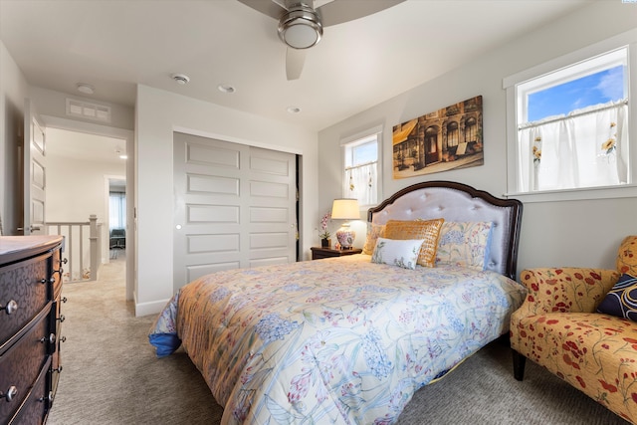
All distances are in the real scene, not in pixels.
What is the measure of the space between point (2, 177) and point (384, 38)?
3.51 meters

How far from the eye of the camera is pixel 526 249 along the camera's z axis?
2.30 metres

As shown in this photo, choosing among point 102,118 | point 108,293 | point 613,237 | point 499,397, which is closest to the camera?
point 499,397

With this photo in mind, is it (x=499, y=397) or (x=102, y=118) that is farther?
(x=102, y=118)

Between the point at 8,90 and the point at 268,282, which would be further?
the point at 8,90

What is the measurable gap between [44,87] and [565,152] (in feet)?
17.3

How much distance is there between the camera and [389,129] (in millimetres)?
3441

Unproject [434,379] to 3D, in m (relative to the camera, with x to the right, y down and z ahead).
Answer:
(0.65, 0.94, 1.52)

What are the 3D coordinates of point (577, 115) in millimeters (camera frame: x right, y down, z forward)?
(1987, -740, 2066)

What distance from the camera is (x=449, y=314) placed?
1.57 metres

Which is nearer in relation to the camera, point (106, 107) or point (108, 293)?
point (106, 107)

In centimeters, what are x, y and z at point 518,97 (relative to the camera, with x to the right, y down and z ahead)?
(175, -101, 236)

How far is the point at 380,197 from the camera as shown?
3545mm

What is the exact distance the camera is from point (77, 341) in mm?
2381

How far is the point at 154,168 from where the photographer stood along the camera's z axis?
3121 mm

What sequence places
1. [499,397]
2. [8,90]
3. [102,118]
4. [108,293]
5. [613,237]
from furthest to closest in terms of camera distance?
[108,293] > [102,118] > [8,90] > [613,237] > [499,397]

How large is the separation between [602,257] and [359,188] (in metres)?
2.54

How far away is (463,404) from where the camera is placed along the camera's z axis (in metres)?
1.53

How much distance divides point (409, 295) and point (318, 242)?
3.13 metres

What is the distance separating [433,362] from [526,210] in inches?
65.3

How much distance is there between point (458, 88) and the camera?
2.76 meters

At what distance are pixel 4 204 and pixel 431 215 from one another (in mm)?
3989

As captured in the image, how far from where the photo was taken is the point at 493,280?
198cm
